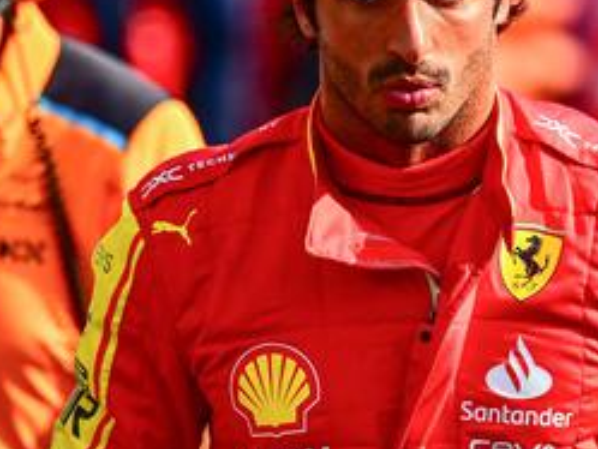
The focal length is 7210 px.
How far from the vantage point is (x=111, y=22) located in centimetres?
2863

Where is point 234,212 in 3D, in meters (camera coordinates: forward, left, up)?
(9.35, 0.08, 0.02)

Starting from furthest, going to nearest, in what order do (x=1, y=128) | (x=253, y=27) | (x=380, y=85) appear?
(x=253, y=27) > (x=1, y=128) > (x=380, y=85)

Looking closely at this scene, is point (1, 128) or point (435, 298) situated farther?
point (1, 128)

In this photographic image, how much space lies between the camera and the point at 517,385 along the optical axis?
356 inches

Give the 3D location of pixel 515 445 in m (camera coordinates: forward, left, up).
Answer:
(9.00, -0.27, -0.28)

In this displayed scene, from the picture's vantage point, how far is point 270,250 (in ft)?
30.3

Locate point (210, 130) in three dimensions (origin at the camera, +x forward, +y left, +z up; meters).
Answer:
(27.93, 0.34, 0.36)

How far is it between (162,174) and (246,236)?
1.08 feet

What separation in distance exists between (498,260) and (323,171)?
304 mm

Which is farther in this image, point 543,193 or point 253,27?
point 253,27

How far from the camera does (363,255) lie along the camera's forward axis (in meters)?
9.05

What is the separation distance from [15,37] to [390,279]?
322 centimetres

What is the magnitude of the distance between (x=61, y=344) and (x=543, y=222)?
2.69m

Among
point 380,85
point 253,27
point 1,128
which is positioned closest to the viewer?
point 380,85

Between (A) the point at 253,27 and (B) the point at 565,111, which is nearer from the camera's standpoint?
(B) the point at 565,111

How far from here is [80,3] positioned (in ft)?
105

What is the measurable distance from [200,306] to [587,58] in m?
25.8

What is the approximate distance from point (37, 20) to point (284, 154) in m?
2.88

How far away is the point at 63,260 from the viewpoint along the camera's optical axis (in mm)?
11767

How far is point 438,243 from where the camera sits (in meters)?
9.15

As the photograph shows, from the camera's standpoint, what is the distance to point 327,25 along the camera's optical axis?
9118 millimetres

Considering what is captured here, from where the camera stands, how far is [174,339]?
9.34 m
